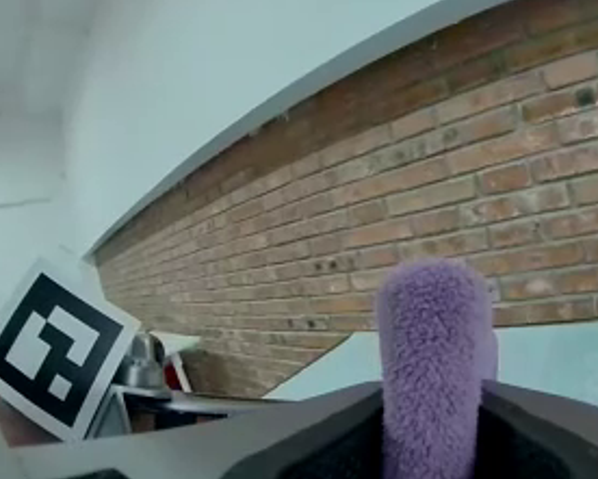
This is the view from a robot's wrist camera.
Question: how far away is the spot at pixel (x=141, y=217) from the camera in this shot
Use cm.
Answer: ~209.3 cm.

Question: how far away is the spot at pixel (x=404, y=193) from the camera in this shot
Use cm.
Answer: ~73.1 cm.

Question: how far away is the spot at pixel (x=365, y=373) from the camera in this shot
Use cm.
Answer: ~66.2 cm.

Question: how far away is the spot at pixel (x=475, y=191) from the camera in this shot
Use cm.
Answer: ~59.8 cm.

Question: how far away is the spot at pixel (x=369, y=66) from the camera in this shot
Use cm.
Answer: ~73.7 cm.

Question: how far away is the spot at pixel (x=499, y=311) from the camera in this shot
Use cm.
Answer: ~60.2 cm.

